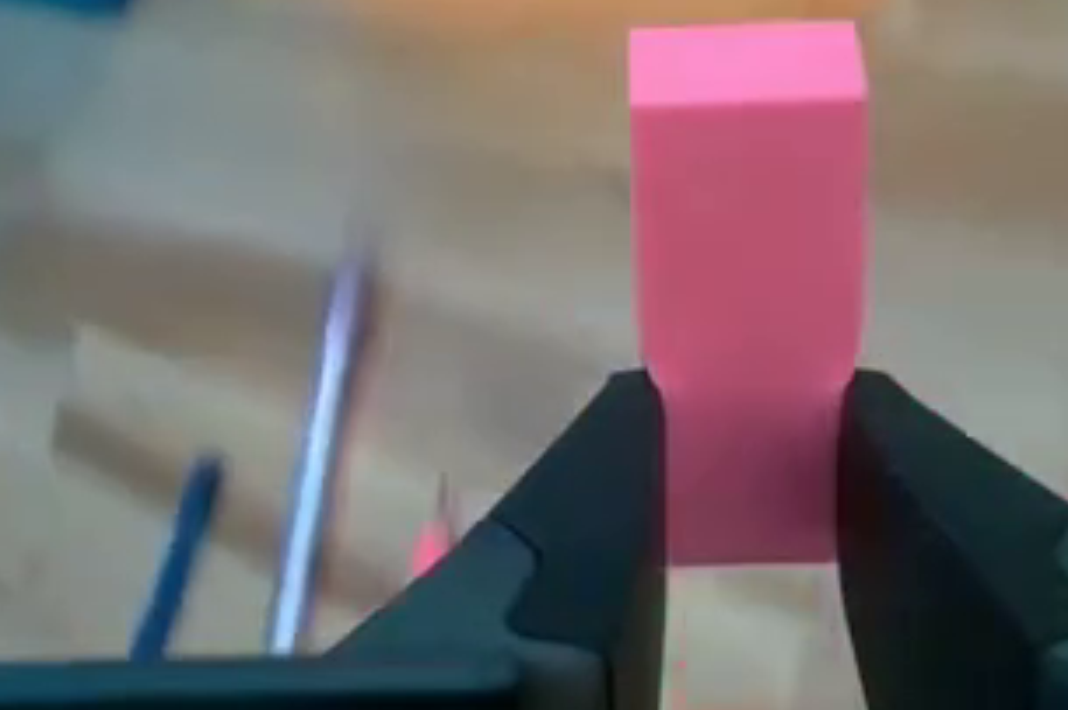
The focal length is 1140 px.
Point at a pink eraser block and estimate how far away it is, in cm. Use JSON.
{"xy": [751, 141], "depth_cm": 9.0}
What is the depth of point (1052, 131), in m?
0.229
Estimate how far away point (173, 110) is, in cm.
38.2
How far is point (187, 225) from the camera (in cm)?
36.8
